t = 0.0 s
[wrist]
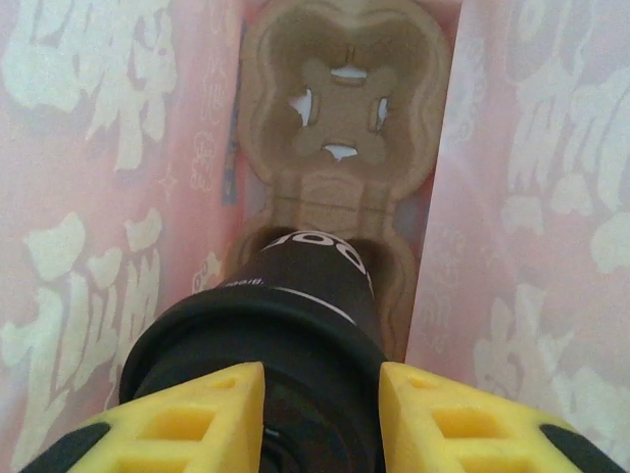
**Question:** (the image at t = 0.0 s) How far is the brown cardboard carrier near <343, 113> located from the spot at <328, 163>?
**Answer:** about 36mm

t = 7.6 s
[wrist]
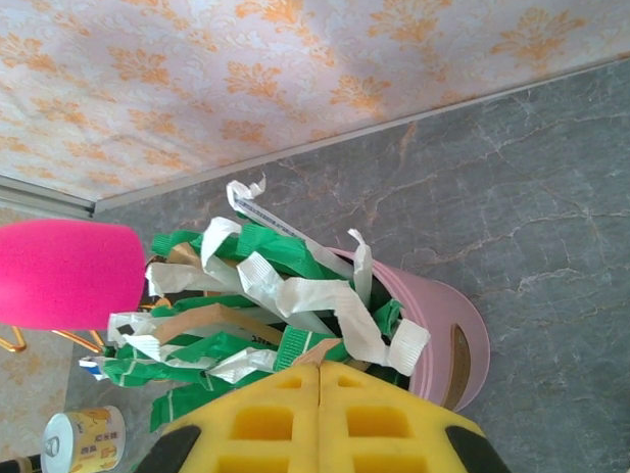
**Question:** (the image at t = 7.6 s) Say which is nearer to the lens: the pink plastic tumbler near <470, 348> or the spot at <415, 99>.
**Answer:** the pink plastic tumbler near <470, 348>

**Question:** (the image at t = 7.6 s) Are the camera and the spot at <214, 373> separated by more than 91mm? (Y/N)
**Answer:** Y

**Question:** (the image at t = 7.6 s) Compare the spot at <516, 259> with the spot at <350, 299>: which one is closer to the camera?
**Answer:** the spot at <350, 299>

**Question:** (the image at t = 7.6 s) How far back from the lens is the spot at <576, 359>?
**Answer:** about 257mm

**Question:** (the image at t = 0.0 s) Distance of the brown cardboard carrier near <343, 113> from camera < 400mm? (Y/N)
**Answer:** Y

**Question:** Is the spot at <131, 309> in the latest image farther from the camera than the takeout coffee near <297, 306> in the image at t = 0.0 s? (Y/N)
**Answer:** Y

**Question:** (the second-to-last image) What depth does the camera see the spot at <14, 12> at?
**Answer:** about 78mm

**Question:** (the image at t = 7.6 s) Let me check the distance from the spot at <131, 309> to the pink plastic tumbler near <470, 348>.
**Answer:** about 239mm

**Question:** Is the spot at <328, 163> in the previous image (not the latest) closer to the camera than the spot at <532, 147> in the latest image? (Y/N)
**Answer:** Y

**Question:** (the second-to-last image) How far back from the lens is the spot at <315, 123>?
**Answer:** about 233mm

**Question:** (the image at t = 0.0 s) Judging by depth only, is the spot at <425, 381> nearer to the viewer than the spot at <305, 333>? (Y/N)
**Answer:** Y

